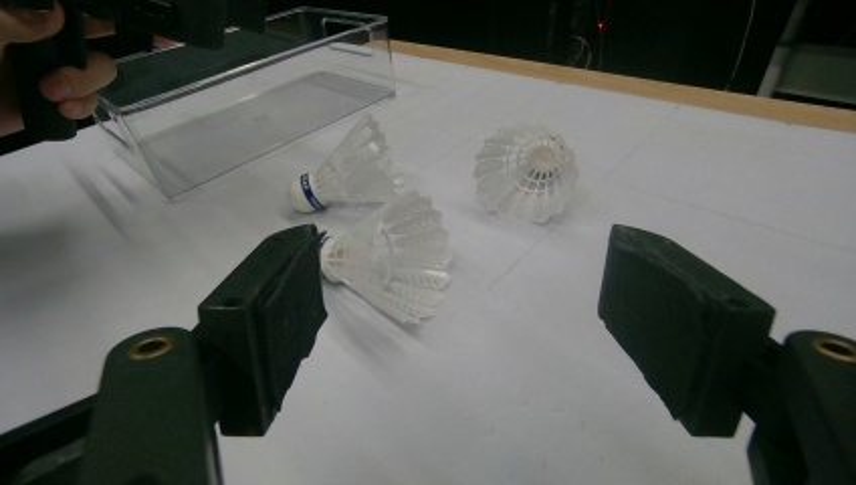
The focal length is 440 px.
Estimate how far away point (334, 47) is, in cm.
39.6
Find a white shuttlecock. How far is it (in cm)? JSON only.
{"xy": [388, 257], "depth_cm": 24.9}
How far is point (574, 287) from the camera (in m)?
0.23
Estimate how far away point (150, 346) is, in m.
0.06
